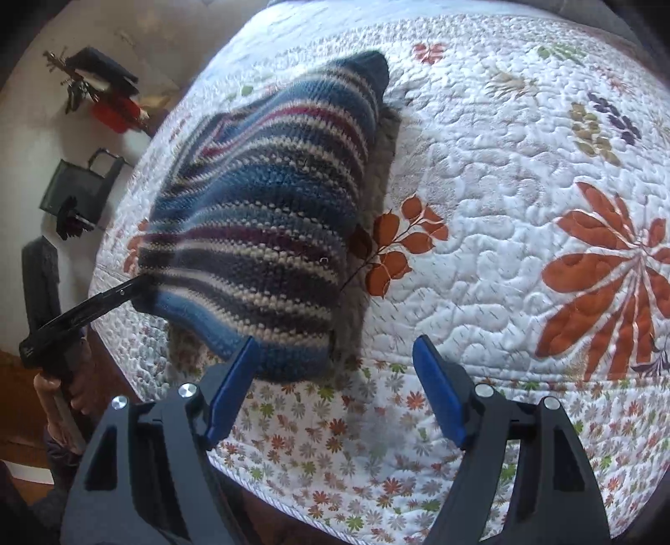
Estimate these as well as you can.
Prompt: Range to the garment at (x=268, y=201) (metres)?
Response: approx. 0.140 metres

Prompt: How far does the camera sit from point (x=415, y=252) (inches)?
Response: approx. 7.0 inches

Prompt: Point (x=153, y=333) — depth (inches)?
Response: approx. 11.4 inches

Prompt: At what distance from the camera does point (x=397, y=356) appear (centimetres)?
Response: approx. 16.8 centimetres

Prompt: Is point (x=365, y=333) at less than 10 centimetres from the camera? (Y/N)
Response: N

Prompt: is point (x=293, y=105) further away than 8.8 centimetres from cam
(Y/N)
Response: Y

